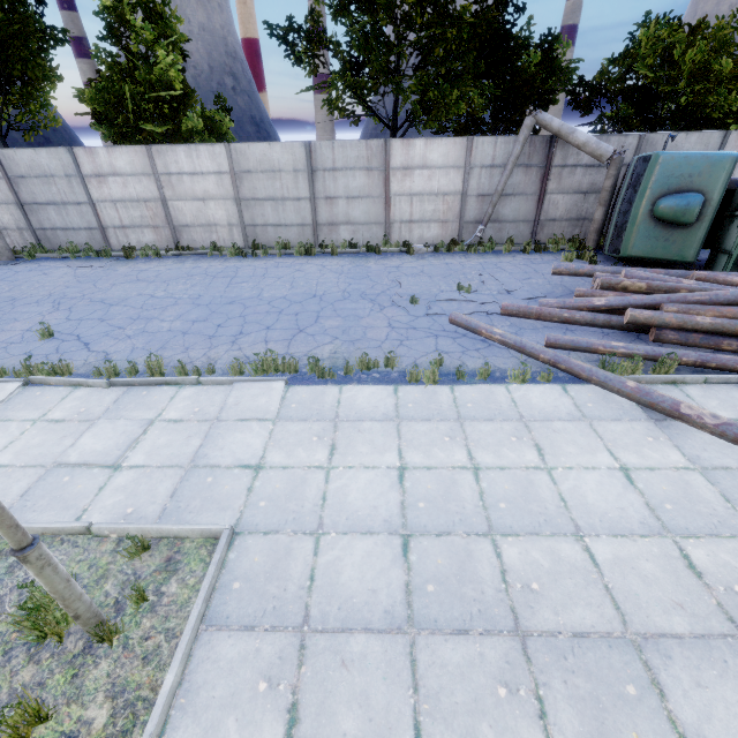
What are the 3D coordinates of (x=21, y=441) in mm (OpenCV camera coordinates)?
(-5414, 1122, 5746)

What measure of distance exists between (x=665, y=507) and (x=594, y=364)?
3361mm

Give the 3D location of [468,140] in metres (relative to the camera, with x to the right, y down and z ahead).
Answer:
(3.55, -8.14, 13.12)

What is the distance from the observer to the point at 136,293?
11148mm

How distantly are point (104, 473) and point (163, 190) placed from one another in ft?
42.6

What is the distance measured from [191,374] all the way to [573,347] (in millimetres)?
7606

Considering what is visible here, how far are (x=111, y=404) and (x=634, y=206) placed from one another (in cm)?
1409

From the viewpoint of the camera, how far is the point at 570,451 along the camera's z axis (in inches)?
209

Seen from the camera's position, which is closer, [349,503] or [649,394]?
[349,503]

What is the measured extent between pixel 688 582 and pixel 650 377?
3.91 m

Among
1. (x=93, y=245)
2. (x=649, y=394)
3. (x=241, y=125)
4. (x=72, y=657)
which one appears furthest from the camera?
(x=241, y=125)

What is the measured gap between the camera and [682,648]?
10.8 feet

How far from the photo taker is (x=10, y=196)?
14414 mm

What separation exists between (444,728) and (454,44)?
694 inches

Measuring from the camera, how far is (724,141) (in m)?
12.7

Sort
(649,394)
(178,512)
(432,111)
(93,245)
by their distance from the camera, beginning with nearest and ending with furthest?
(178,512) < (649,394) < (432,111) < (93,245)

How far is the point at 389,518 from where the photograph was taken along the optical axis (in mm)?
4449

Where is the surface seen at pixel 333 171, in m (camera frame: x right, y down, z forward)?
(-1.32, -7.40, 13.81)

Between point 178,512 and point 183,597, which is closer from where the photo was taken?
point 183,597

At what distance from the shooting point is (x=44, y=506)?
15.4 ft

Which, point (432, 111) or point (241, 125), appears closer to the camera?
point (432, 111)

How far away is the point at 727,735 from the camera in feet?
9.21

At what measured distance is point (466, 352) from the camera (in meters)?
7.75
